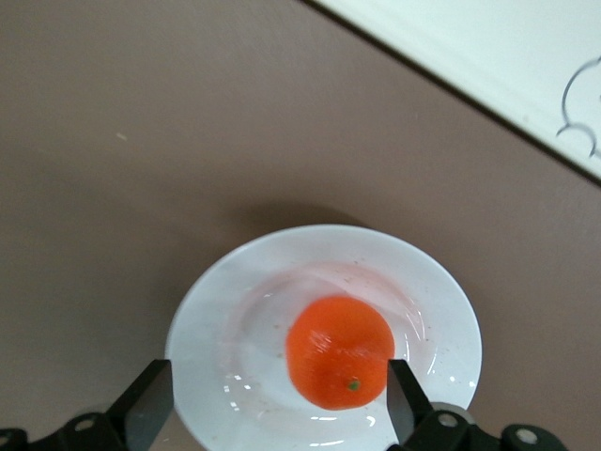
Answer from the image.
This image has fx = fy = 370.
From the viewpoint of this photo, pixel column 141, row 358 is 29.3 cm away.
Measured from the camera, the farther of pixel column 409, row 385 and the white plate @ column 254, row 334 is the white plate @ column 254, row 334.
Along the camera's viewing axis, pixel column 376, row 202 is 26.1 cm out.
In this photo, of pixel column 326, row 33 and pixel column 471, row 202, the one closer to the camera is pixel column 326, row 33.
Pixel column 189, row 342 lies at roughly 26.3 cm from the camera.
